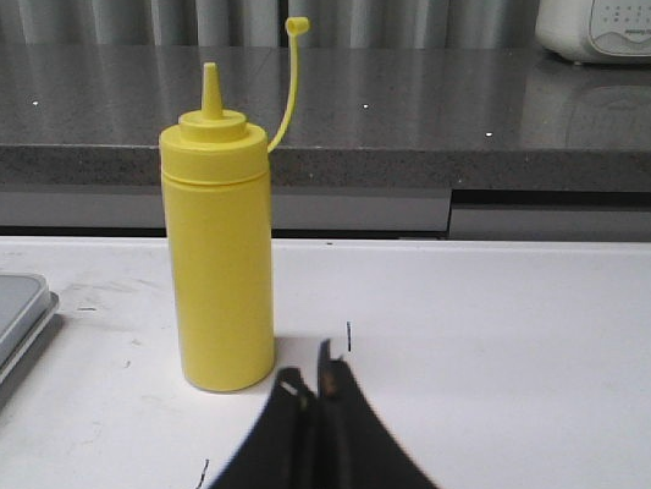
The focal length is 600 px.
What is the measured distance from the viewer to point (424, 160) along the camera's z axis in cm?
56.1

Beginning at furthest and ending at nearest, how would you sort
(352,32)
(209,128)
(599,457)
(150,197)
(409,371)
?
(352,32) → (150,197) → (409,371) → (599,457) → (209,128)

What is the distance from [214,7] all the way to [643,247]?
83.3cm

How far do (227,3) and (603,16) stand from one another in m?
0.631

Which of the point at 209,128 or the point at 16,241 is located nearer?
the point at 209,128

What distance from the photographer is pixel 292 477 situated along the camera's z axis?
76mm

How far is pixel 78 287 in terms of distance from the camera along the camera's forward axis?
1.662 ft

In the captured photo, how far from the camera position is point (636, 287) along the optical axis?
1.721 ft

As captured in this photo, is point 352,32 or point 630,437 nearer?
point 630,437

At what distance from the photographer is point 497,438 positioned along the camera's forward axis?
0.359m

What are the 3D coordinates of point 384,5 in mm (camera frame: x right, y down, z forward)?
(107, -439, 1117)

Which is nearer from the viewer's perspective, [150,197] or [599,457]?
[599,457]

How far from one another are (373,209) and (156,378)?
0.916ft

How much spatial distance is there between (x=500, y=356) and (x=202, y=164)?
0.252 m

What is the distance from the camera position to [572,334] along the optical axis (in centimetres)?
46.0

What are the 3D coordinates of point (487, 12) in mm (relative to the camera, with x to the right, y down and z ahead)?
(298, -425, 1126)

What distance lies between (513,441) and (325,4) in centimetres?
94.6

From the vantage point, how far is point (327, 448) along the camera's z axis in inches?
3.49

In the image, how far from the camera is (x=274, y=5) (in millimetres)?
1092

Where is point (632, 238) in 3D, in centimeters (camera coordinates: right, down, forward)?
(30.1, -0.5, 60.7)

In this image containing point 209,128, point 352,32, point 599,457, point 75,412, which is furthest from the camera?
point 352,32

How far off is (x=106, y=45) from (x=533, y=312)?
36.01 inches

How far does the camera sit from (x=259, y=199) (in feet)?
1.107
